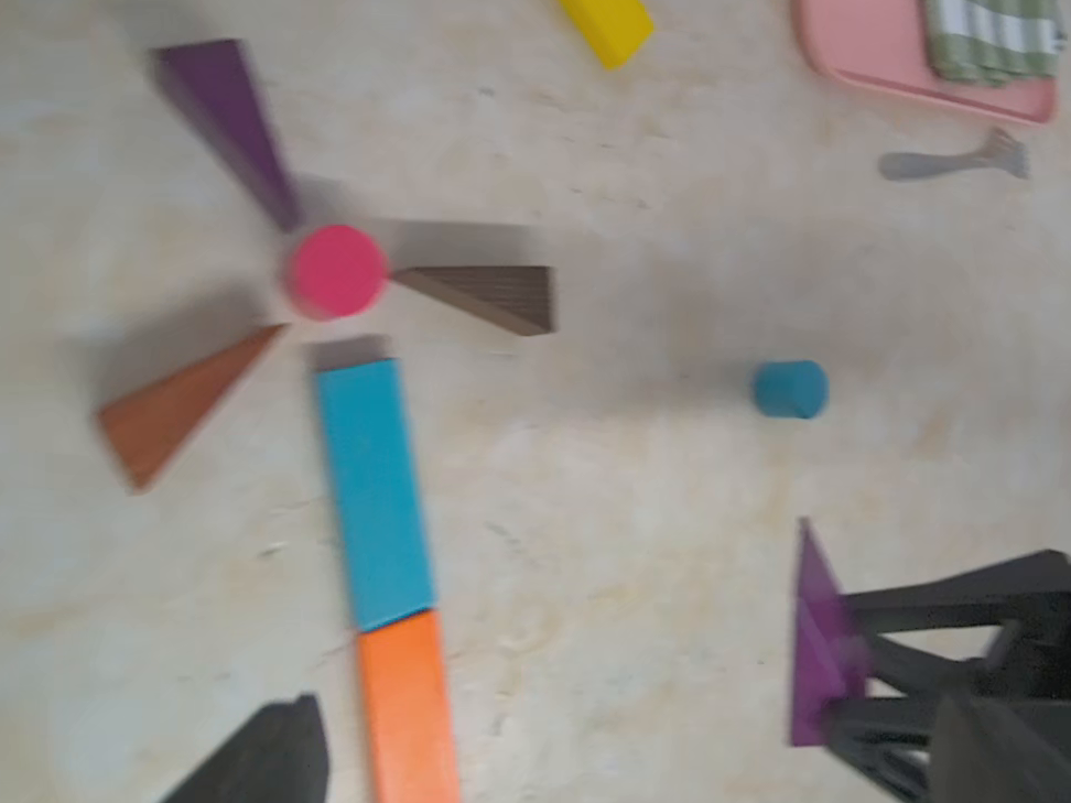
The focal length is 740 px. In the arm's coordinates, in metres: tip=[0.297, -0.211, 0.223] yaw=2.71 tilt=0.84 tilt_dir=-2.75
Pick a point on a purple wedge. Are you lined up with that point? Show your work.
Purple wedge: at (228, 128)
Going straight down, the gripper lands at: (254, 517)
Error right in the image ≈ -0.020 m
Error up in the image ≈ 0.120 m
Image right, in the arm's axes = (cos(yaw), sin(yaw)) = (cos(2.71), sin(2.71)) = (-0.908, 0.418)
Image up, in the arm's axes = (-sin(yaw), cos(yaw)) = (-0.418, -0.908)
Move = error right × image right + error up × image up = -0.020 × (-0.908, 0.418) + 0.120 × (-0.418, -0.908) = (-0.032, -0.117) m
Target = tip + move = (0.297, -0.211) + (-0.032, -0.117) = (0.265, -0.328) m
Distance to move = √((-0.032)² + (-0.117)²) = 0.121 m
Lined up (within 0.02 m)? 0.121 ≥ 0.02, so no
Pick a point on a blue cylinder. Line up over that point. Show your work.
Blue cylinder: at (790, 390)
Going straight down, the gripper lands at: (254, 517)
Error right in the image ≈ 0.242 m
Error up in the image ≈ 0.041 m
Image right, in the arm's axes = (cos(yaw), sin(yaw)) = (cos(2.71), sin(2.71)) = (-0.908, 0.418)
Image up, in the arm's axes = (-sin(yaw), cos(yaw)) = (-0.418, -0.908)
Move = error right × image right + error up × image up = 0.242 × (-0.908, 0.418) + 0.041 × (-0.418, -0.908) = (-0.237, 0.064) m
Target = tip + move = (0.297, -0.211) + (-0.237, 0.064) = (0.060, -0.147) m
Distance to move = √((-0.237)² + 0.064²) = 0.245 m
Lined up before moving (within 0.02 m)? 0.245 ≥ 0.02, so no
